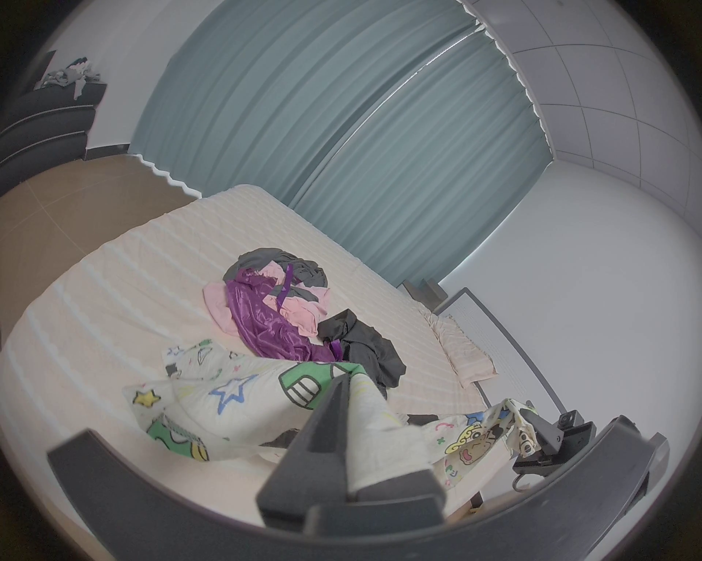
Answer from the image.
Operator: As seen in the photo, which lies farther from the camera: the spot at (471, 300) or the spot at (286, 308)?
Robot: the spot at (471, 300)
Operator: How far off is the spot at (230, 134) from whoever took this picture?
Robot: 100.3 cm
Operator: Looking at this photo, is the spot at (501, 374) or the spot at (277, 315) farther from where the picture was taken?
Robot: the spot at (501, 374)
